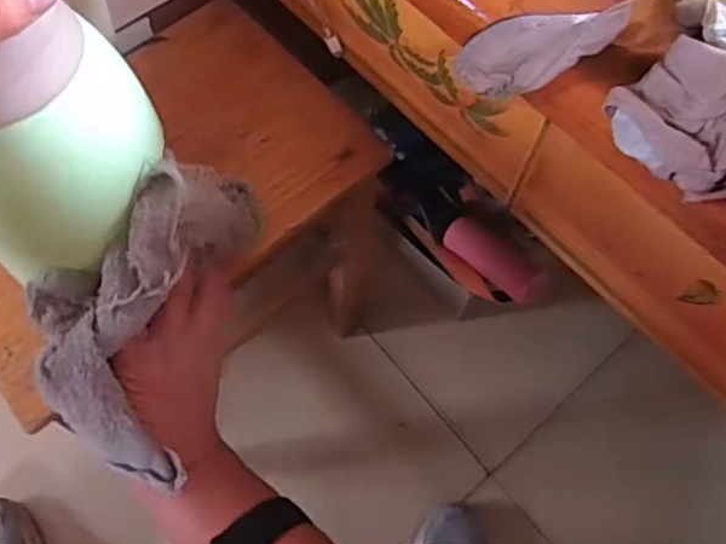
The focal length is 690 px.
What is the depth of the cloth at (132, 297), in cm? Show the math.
Opposite edges: (201, 167), (110, 466)
True size: about 18.7 cm
Size in pixels = sqrt((201 - 110)^2 + (466 - 167)^2) = 313 px
Depth = focal length * true size / size in pixels = 690 * 18.7 / 313 = 41.2 cm
